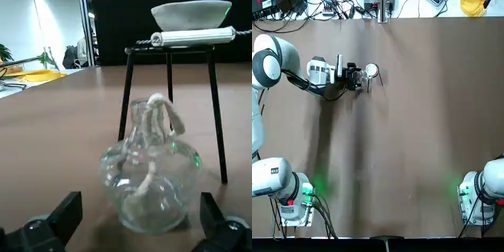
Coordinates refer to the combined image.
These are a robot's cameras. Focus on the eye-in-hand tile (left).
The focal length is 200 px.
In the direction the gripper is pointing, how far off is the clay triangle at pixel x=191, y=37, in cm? 1.5
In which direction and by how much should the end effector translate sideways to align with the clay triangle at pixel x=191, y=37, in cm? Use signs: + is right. 3.7
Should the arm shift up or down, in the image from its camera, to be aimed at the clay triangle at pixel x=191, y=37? up
